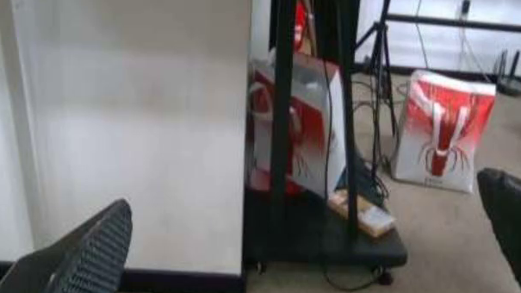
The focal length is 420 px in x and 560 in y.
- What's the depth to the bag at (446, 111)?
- about 1.48 m
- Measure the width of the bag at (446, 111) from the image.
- about 0.27 m
